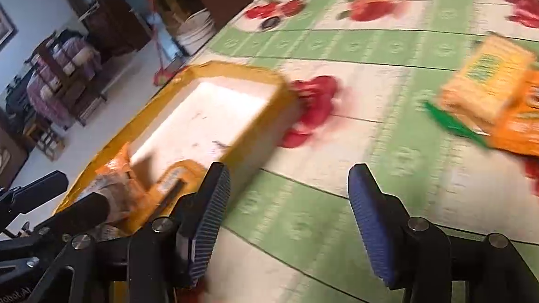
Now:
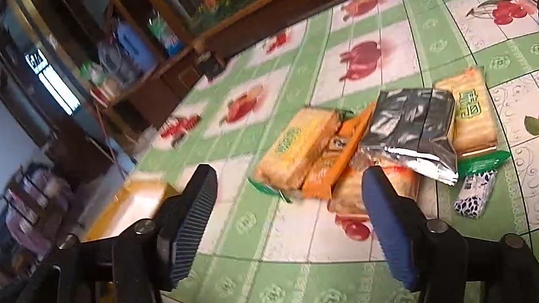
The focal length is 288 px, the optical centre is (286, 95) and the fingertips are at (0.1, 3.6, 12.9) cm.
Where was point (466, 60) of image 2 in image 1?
out of view
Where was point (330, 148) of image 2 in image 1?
[531, 96]
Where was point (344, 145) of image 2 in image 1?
out of view
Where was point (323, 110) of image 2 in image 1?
[521, 47]
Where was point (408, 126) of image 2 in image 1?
out of view
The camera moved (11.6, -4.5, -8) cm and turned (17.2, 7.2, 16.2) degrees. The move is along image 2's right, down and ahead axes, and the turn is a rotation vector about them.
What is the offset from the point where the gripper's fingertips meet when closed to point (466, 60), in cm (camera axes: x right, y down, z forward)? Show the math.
Match in image 1: out of view, so can't triangulate
Depth: about 25.2 cm
Right of the camera: about 18.4 cm
Down from the camera: about -3.6 cm
Offset = (right, down, depth) - fingertips = (18.4, -3.6, 25.2) - (0.1, 3.6, 12.9) = (18.3, -7.2, 12.3) cm
Would closing now pinch that exact spot? no
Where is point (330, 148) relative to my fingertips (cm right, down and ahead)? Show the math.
Match in image 1: (531, 96)
Lens distortion: too large to triangulate
Depth: about 25.0 cm
Right of the camera = (x - centre x) * depth / focal length = (330 - 286) * 25.0 / 288 = 3.8 cm
Down from the camera = (y - centre y) * depth / focal length = (148 - 95) * 25.0 / 288 = 4.6 cm
Offset = (right, down, depth) - fingertips = (3.8, 4.6, 25.0) - (0.1, 3.6, 12.9) = (3.7, 1.0, 12.1) cm
Would closing now pinch that exact spot? no
